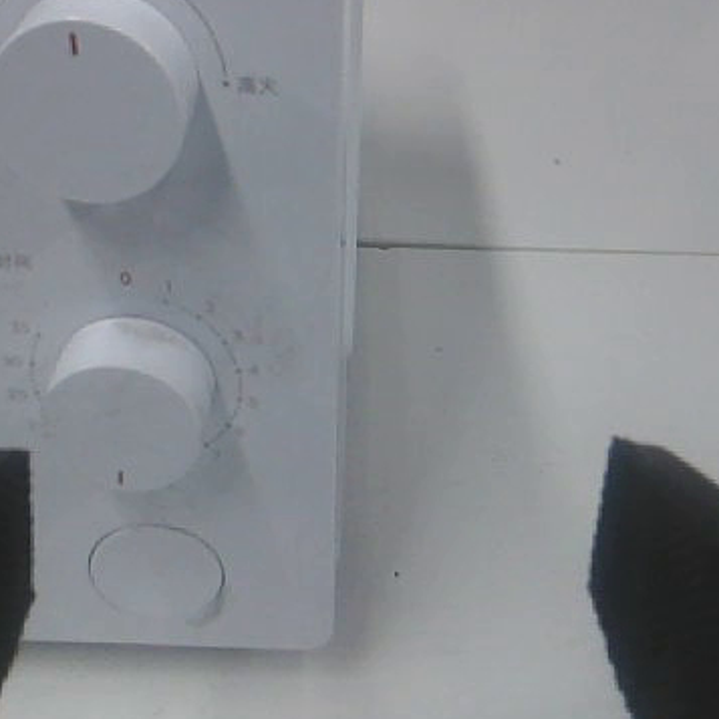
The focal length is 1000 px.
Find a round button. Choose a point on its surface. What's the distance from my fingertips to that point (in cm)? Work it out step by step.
Where the fingertips would meet: at (315, 519), depth ≈ 12.0 cm
Round button: at (156, 574), depth ≈ 26.5 cm
Ahead = object depth − fingertip depth = 26.5 − 12.0 = 14.5 cm
Right of the fingertips ≈ -4.2 cm
Down from the fingertips ≈ 5.2 cm
Straight-line distance = √(ahead² + right² + down²) = √(14.5² + (-4.2)² + 5.2²) = 16.0 cm
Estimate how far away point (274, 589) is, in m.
0.267
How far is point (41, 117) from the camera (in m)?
0.185
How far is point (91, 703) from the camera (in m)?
0.284
